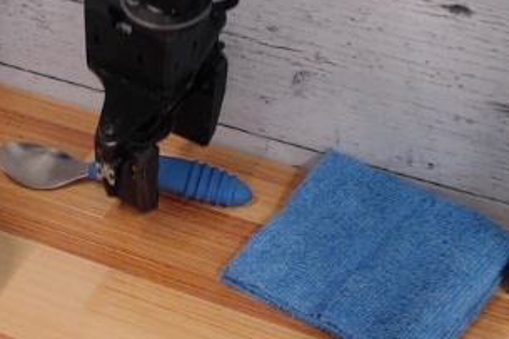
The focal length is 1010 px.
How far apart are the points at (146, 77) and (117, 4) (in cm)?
3.8
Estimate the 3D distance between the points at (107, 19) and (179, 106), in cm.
6.6
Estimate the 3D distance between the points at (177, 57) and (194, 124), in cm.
8.5
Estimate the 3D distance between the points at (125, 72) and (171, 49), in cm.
3.3
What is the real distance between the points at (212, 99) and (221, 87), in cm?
0.7
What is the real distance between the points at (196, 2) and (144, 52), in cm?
3.3
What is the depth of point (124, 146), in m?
0.461
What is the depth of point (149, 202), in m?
0.494
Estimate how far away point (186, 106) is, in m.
0.522
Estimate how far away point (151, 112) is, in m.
0.458
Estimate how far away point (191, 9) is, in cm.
42.6
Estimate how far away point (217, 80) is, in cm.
49.6
